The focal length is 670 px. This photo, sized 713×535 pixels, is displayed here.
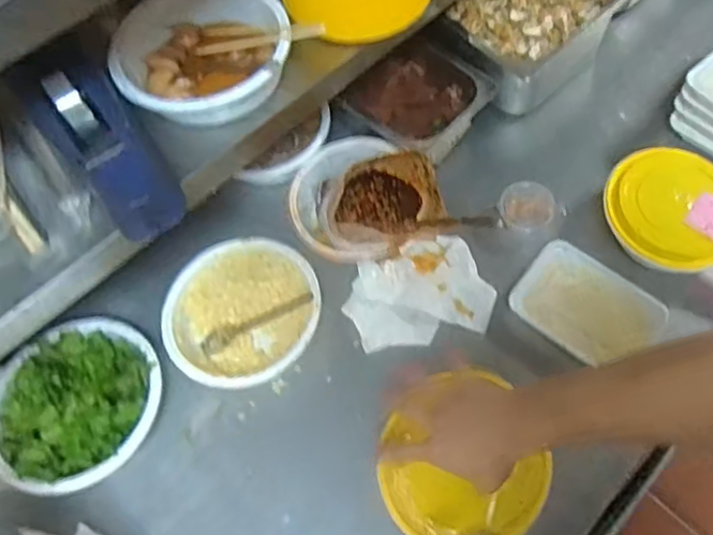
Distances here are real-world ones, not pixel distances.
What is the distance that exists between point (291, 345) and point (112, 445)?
0.20 metres

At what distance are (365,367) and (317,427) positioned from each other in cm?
8.0

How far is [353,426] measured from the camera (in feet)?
2.55

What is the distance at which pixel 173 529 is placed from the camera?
2.570 ft

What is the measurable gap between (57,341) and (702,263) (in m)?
0.73

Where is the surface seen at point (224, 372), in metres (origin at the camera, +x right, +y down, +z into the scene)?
(-0.139, 0.111, 0.814)

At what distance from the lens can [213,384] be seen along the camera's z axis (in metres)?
0.80

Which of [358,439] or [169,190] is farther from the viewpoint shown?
[358,439]

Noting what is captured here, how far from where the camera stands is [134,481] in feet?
2.60

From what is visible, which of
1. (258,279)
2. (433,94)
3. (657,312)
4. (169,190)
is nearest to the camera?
(169,190)

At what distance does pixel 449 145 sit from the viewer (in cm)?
86.6

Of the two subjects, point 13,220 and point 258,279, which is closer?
point 13,220

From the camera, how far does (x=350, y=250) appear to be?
0.84 m

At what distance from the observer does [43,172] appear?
679 millimetres

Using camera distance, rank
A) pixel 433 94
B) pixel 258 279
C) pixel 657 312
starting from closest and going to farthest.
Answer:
pixel 657 312 → pixel 258 279 → pixel 433 94

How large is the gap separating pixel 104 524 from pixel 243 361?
0.20 meters

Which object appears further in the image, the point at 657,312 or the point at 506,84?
the point at 506,84

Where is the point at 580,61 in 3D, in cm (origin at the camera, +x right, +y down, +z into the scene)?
(32.3, -29.5, 89.1)

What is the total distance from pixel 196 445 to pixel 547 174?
0.55 m

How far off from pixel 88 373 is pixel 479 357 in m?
0.43

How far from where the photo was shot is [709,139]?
82.2 cm

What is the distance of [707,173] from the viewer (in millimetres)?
764

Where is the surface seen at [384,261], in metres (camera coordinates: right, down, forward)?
(0.040, -0.012, 0.833)
